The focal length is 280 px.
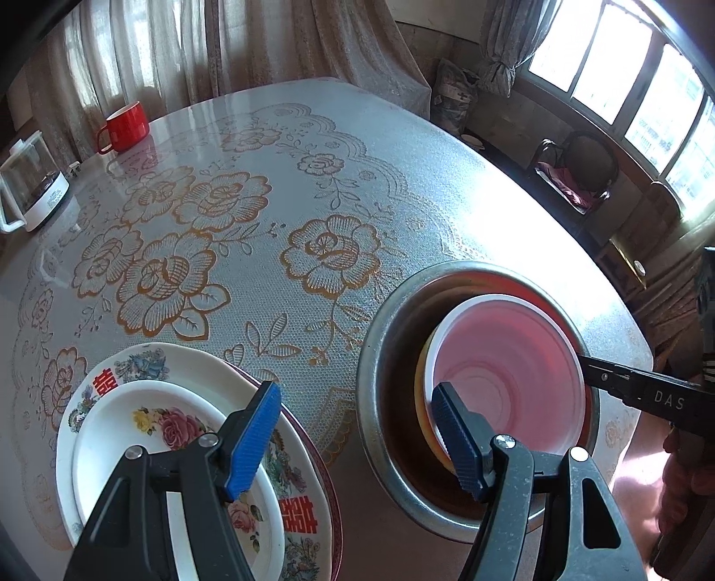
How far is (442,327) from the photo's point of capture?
13.9 centimetres

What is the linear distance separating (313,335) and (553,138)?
92.38 inches

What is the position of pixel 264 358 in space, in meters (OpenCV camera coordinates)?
(-0.063, 0.032, 0.181)

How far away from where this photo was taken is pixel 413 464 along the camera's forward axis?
4.66 inches

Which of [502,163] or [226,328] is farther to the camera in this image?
[502,163]

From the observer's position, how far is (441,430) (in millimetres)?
100

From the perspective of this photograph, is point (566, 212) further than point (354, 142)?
Yes

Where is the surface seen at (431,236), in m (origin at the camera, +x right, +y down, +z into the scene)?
(0.075, -0.074, 0.255)

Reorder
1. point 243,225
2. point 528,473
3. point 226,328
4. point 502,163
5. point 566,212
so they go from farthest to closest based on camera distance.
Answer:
point 502,163, point 566,212, point 243,225, point 226,328, point 528,473

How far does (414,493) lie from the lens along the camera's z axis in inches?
4.06

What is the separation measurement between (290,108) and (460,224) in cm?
39.0

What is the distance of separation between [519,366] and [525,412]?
0.033 metres

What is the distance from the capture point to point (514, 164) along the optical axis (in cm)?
180.0

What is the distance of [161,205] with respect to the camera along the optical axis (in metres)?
0.249

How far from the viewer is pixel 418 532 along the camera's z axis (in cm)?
13.2

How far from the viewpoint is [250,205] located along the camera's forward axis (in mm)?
254

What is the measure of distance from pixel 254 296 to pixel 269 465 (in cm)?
12.9
